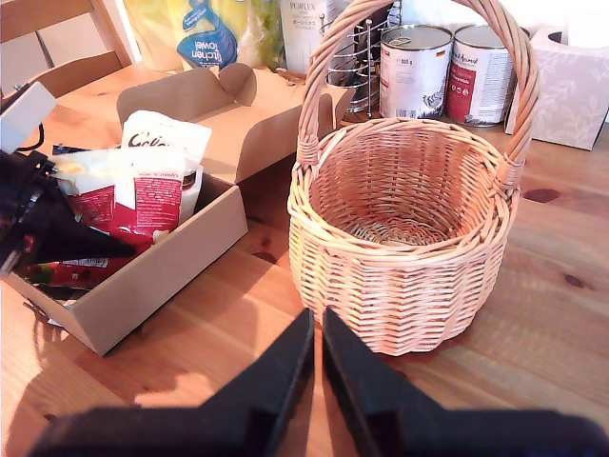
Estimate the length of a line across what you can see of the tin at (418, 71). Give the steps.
True size ≈ 9.3 cm
Opposite edges: (381, 70), (446, 72)
Apparent size = √((446 - 381)² + (72 - 70)²) = 65 px
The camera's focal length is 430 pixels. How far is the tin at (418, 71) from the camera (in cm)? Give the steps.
Depth = focal length · true size / apparent size = 430 · 9.3 / 65 = 61.5 cm
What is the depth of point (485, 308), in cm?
39.9
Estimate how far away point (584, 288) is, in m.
0.41
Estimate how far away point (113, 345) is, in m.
0.39
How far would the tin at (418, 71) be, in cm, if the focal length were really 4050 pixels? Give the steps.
Depth = focal length · true size / apparent size = 4050 · 9.3 / 65 = 579.5 cm
